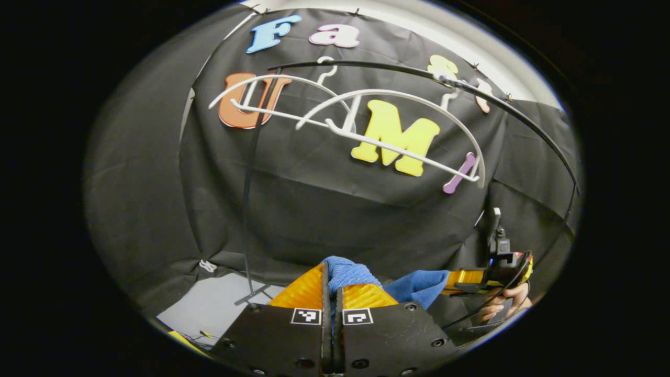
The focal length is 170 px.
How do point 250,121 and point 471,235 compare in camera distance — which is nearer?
point 250,121

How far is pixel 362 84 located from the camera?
0.503m

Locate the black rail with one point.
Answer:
(419, 73)

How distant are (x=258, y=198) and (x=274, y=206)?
81mm

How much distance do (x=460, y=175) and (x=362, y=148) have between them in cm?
42.5

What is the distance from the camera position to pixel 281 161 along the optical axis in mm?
612

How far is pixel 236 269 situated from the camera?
89.2cm

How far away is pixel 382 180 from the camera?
66.5 cm

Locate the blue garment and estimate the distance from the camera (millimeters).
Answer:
(348, 272), 107 millimeters

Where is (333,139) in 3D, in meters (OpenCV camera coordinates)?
(-0.005, -0.217, 0.595)

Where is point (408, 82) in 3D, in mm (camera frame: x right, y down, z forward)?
(296, -496, 488)

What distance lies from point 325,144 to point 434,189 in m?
0.541

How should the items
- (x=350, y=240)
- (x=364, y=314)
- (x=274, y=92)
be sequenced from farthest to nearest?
(x=350, y=240), (x=274, y=92), (x=364, y=314)

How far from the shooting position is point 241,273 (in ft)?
2.950

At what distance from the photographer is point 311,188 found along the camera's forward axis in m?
0.670

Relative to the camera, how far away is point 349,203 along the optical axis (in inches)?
27.76

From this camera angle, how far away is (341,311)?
2.56 inches

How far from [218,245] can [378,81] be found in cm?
124.5

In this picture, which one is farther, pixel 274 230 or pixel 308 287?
pixel 274 230
